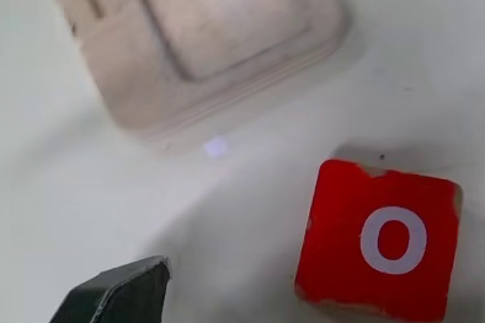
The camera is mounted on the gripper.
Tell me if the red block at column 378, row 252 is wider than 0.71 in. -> yes
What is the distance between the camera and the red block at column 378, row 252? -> Maybe 10.5 cm.
